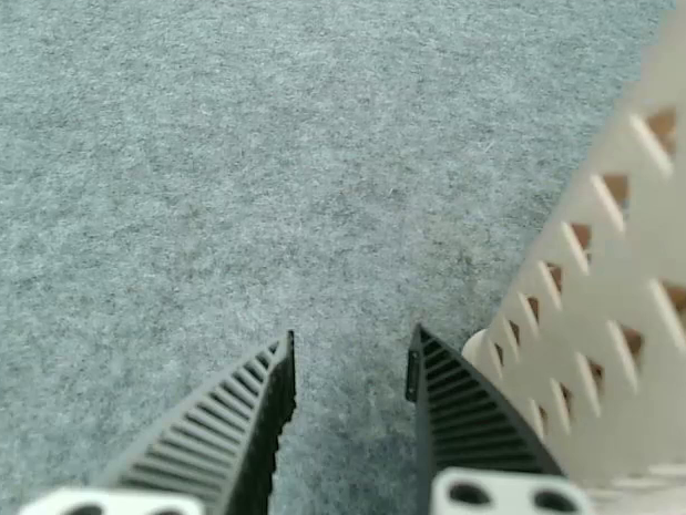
Operator: Camera-to-point at (242, 269) range (centimeters)? Format: JSON
Robot: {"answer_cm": 18.9}
Operator: Camera-to-point at (361, 378) range (centimeters)? Format: JSON
Robot: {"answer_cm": 17.7}
Operator: Camera-to-point at (215, 40) range (centimeters)? Format: JSON
Robot: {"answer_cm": 24.5}
